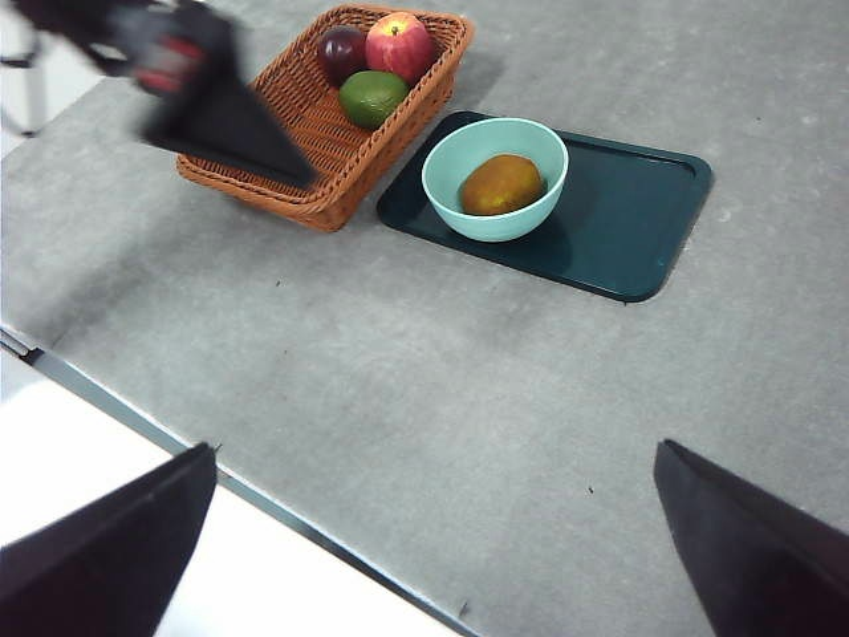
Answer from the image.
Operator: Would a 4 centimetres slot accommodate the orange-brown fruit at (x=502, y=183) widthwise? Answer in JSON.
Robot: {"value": false}
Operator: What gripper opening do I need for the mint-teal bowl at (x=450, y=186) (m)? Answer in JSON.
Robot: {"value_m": 0.119}
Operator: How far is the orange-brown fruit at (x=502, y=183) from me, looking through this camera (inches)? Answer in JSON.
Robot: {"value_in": 19.2}
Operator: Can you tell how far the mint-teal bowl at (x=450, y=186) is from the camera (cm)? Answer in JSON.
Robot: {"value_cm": 52.6}
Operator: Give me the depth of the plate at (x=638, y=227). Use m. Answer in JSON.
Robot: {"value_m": 0.494}
